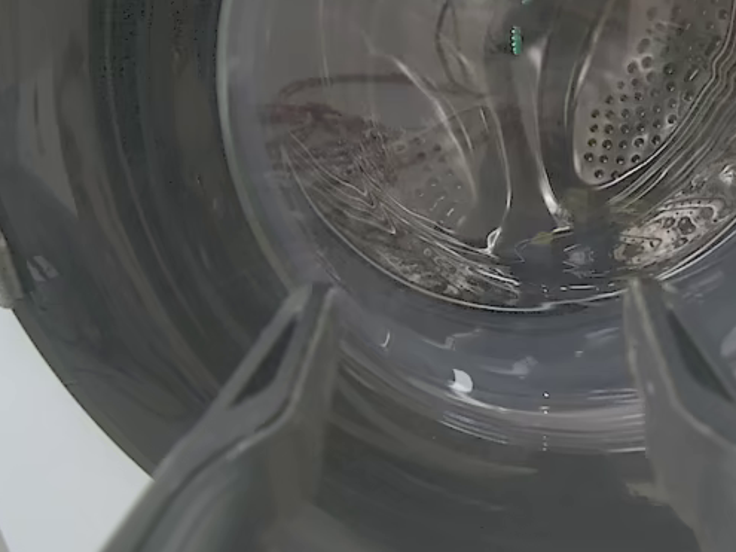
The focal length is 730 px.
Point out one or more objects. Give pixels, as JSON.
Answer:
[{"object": "perforated drum", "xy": [695, 40]}]

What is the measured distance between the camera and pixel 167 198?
0.314 m

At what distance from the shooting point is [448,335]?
0.389m

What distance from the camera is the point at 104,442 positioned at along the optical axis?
39.7cm

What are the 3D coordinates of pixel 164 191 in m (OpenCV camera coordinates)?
(-0.081, -0.035, 0.313)

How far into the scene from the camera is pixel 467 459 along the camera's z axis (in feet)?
1.186

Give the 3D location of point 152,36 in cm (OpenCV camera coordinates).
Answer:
(-7.9, -8.9, 28.6)

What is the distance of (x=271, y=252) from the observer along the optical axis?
1.138ft

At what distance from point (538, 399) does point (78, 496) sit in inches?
9.71

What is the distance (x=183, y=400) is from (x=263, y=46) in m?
0.156

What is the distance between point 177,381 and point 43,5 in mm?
157

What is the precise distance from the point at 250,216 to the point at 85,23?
10.1 cm

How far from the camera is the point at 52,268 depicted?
31.0cm

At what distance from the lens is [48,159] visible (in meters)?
0.293

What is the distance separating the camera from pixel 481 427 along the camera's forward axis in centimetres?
36.7
